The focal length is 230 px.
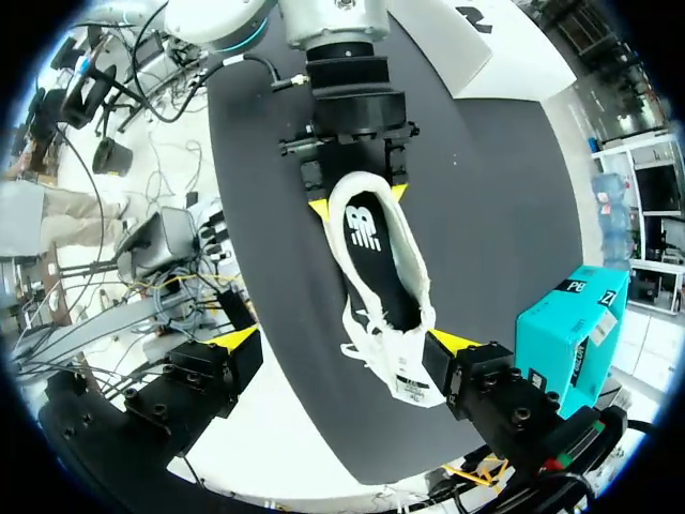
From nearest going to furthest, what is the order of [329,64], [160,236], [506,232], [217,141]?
[329,64] → [217,141] → [506,232] → [160,236]

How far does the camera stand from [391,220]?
0.782ft

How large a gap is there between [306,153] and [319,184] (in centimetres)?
3.7

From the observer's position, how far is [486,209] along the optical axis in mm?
304

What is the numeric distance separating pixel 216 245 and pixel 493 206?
0.997 metres

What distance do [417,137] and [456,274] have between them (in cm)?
21.2

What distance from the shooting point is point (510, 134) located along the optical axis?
29.6 cm

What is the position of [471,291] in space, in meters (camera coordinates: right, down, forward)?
(0.199, 0.061, 0.311)

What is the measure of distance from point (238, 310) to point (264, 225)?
795 mm

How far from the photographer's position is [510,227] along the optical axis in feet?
1.006

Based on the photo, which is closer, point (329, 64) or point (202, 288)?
point (329, 64)

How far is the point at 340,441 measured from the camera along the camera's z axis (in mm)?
327

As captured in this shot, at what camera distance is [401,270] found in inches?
10.34

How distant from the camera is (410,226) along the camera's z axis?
0.302 m

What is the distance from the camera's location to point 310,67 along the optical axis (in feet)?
0.441

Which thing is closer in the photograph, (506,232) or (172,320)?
(506,232)

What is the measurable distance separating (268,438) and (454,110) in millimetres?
1891

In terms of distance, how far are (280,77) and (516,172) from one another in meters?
0.437

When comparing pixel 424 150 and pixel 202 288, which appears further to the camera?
pixel 202 288

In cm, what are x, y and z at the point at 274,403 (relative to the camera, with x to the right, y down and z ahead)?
(-41.8, 90.5, 109.9)

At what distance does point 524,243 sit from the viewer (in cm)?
30.9

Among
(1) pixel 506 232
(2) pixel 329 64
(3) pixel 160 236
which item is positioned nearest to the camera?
(2) pixel 329 64

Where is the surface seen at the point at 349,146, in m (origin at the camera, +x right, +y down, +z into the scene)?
(0.007, -0.148, 0.292)
